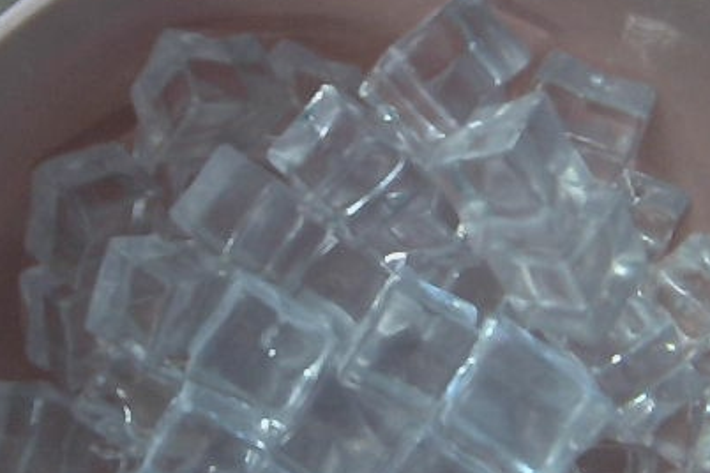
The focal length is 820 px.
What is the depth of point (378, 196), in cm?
16.6
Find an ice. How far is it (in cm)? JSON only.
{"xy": [445, 67], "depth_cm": 16.1}
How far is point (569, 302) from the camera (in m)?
0.16
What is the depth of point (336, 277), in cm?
16.9
